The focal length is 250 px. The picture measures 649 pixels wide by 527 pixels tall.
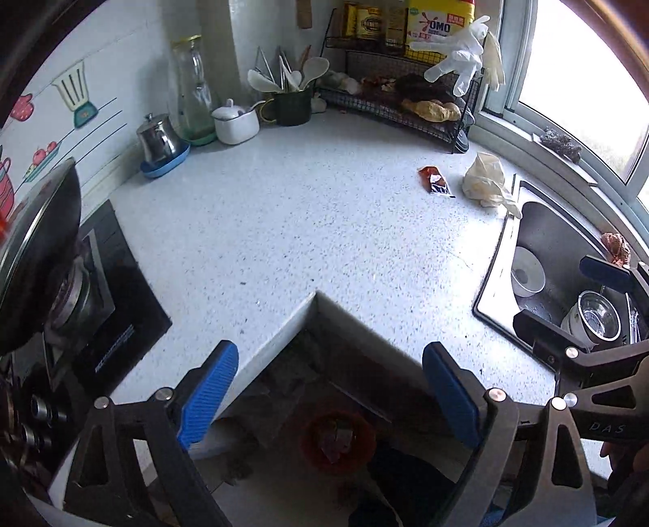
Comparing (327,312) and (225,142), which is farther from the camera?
(225,142)

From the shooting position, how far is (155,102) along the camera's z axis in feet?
1.20

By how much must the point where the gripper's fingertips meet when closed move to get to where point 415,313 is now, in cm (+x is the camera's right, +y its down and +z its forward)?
(8.9, 0.8, 10.6)

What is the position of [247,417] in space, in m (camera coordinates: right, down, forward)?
(-0.275, 0.496, 0.704)

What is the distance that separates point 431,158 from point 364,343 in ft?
1.18

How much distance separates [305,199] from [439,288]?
0.21 meters

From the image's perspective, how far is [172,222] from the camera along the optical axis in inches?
12.44

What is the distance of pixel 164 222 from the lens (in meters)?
0.32

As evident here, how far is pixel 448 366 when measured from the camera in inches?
3.33

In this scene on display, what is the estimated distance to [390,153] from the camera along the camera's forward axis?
0.40m

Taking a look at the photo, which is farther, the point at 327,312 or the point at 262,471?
the point at 262,471

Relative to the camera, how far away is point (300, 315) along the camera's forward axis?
250mm

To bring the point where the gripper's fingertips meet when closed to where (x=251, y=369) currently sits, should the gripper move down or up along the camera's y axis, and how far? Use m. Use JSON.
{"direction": "down", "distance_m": 0.063}

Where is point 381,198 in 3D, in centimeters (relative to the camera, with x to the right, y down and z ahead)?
(7.5, -10.4, 33.2)

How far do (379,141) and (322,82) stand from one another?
25.6 centimetres

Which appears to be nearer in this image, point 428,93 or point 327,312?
point 327,312

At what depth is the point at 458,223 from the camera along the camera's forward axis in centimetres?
30.7

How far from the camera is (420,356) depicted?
21.2 cm

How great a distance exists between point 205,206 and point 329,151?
235mm

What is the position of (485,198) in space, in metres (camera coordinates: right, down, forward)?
(0.246, -0.114, 0.319)

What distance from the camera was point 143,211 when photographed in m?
0.34

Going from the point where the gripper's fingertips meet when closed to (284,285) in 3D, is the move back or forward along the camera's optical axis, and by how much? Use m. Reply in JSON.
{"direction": "forward", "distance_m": 0.126}

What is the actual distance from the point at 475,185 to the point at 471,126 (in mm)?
273

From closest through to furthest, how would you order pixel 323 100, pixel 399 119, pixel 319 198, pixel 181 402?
pixel 181 402 < pixel 319 198 < pixel 399 119 < pixel 323 100

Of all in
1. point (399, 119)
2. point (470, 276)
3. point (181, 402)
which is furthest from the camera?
point (399, 119)

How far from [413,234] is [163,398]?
0.978 ft

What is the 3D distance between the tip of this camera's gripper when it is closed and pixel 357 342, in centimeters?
14.7
